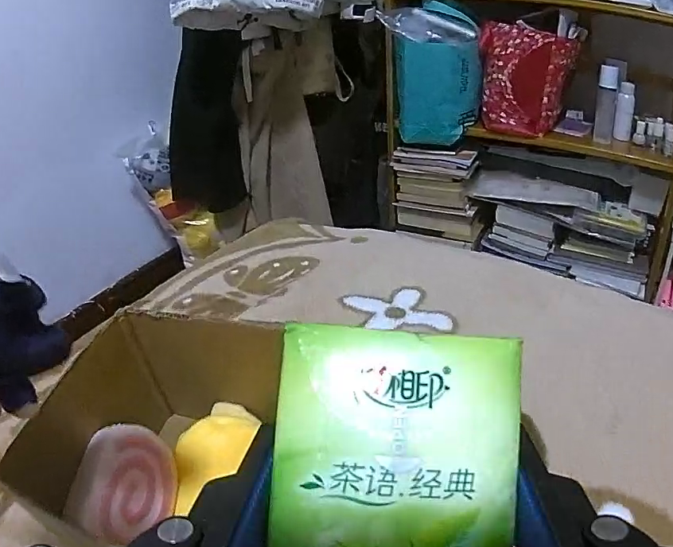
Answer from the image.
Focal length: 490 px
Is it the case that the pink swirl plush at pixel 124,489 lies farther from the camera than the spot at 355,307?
no

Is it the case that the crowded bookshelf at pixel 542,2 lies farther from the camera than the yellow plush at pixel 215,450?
yes

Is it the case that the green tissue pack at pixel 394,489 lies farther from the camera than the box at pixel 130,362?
no

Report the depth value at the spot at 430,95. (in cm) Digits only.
100.3

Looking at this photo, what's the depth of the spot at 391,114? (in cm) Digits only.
111.6

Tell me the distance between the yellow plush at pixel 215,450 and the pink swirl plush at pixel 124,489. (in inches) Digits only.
2.5

